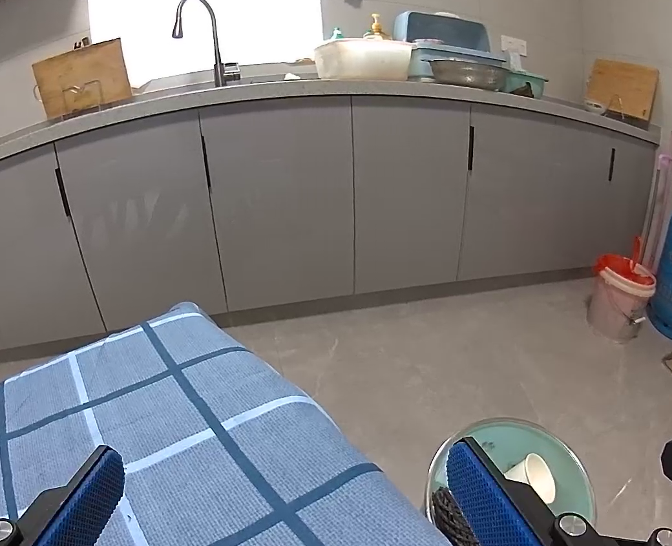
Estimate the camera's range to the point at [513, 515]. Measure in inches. 2.7in
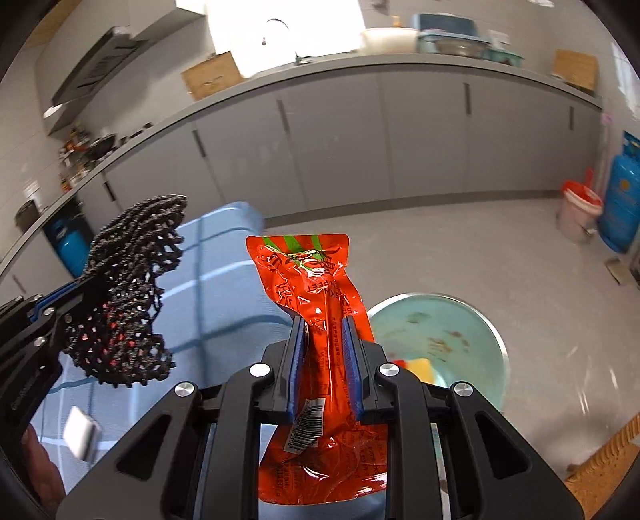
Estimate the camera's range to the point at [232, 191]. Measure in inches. 46.6in
